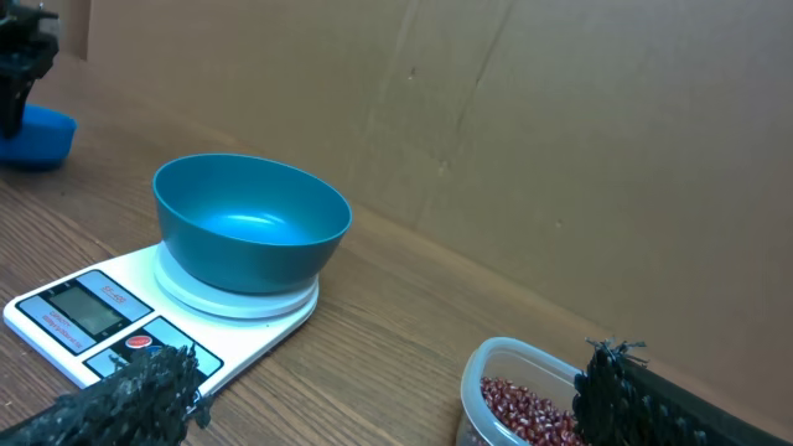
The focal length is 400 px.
> If this photo were flipped top-to-bottom, on which side would the bowl seen at 257,218 appear, right or left?
1: right
2: left
2
> Of left or right, which half of the picture lacks the part of the white scale seen at 130,305?
1: left
2: right
2
